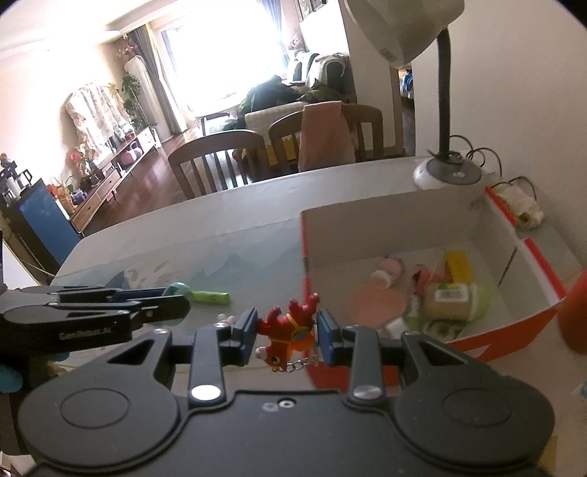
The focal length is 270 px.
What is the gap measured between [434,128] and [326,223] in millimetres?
783

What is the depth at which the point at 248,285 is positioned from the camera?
16.47 inches

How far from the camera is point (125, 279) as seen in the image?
0.504 meters

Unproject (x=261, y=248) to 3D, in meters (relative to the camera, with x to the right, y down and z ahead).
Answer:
(-0.046, -0.002, 0.473)

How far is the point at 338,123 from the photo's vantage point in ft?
3.042

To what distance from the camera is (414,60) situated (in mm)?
754

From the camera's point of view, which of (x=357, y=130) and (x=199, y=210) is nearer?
(x=199, y=210)

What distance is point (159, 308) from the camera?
0.176 meters

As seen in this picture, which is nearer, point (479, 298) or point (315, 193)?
point (479, 298)

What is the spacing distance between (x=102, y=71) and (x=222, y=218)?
4220 mm

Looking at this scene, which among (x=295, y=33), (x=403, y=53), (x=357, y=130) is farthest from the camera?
(x=295, y=33)

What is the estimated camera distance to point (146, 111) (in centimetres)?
361.4

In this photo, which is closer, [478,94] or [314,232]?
[314,232]

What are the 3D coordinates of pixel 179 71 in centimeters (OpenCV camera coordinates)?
(-181.7, -300.9, 364.5)

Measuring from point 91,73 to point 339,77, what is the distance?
3.461 metres

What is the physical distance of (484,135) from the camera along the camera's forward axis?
21.53 inches

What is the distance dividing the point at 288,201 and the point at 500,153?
557 mm

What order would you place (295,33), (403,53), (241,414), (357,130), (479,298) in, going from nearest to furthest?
1. (241,414)
2. (479,298)
3. (403,53)
4. (357,130)
5. (295,33)

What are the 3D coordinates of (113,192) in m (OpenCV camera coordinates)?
(-2.083, -0.689, 2.751)

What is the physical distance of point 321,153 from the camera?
3.266ft

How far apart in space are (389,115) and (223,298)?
6.610 feet

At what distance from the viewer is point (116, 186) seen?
2775mm

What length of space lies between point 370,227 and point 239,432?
34.3cm
